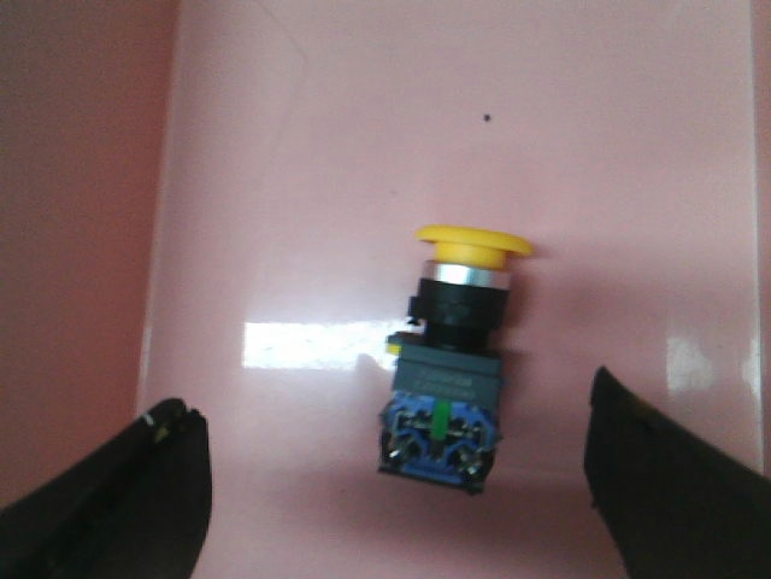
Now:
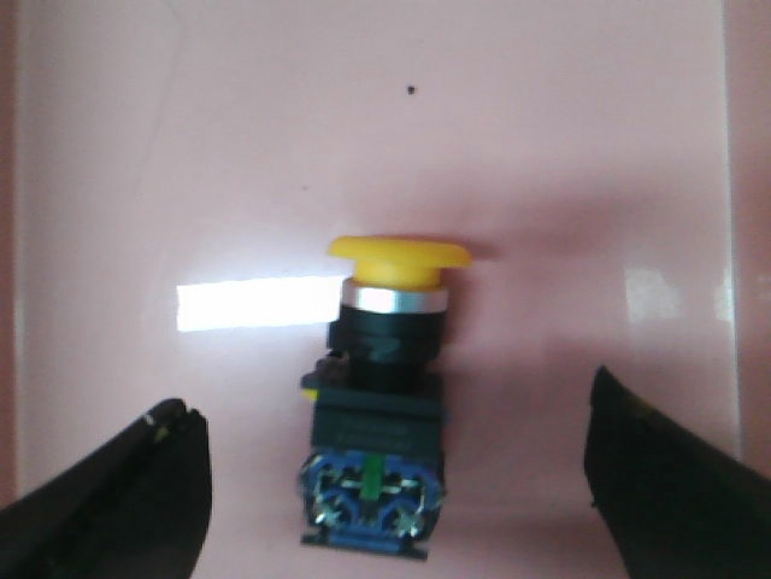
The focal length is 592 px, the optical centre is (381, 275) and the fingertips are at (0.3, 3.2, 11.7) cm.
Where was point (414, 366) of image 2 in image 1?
[480, 334]
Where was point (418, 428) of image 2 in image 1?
[482, 382]
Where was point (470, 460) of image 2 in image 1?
[520, 429]
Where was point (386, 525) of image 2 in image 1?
[449, 461]
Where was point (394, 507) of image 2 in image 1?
[457, 447]
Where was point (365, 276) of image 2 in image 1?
[444, 255]
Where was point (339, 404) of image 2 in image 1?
[416, 359]
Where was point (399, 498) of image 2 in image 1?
[462, 440]
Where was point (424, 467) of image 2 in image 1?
[484, 415]
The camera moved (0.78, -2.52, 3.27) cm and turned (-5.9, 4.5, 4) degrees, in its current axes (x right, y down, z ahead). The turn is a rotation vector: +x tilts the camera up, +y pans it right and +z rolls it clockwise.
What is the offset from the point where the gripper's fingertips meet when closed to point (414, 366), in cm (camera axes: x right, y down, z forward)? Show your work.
Same point in image 1: (480, 334)
Lens distortion: small
With the camera's turn undone = (480, 334) rotated by (5.9, -4.5, -4) degrees = (434, 267)
Disparity in y = 267 - 366 = -99 px
Pixels from centre = 267 - 275 = -8 px
Depth = (focal length · move down - pixels from centre · move ahead) / disparity = (592 · (-2.52) - (-8) · 3.27) / (-99) = (-1491.84 - (-26.16)) / (-99) = -1465.68 / (-99) = 14.8 cm
Right of the camera = (x - centre x) · depth / focal length = (414 - 381) · 14.8 / 592 = 0.8 cm
Down from the camera = (y - centre y) · depth / focal length = (366 - 275) · 14.8 / 592 = 2.3 cm
From the fingertips = (right, down, depth) - fingertips = (0.8, 2.3, 14.8) - (0.3, 3.2, 11.7) = (0.5, -0.9, 3.1) cm
Is that point where the fingertips would close? no
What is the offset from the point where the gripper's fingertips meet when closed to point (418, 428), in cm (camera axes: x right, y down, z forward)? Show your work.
Same point in image 1: (482, 382)
Lens distortion: small
With the camera's turn undone = (482, 382) rotated by (5.9, -4.5, -4) degrees = (439, 314)
Disparity in y = 314 - 428 = -114 px
Pixels from centre = 314 - 275 = 39 px
Depth = (focal length · move down - pixels from centre · move ahead) / disparity = (592 · (-2.52) - 39 · 3.27) / (-114) = (-1491.84 - 127.53) / (-114) = -1619.37 / (-114) = 14.2 cm
Right of the camera = (x - centre x) · depth / focal length = (418 - 381) · 14.2 / 592 = 0.9 cm
Down from the camera = (y - centre y) · depth / focal length = (428 - 275) · 14.2 / 592 = 3.7 cm
From the fingertips = (right, down, depth) - fingertips = (0.9, 3.7, 14.2) - (0.3, 3.2, 11.7) = (0.6, 0.5, 2.5) cm
Is that point where the fingertips would close? no
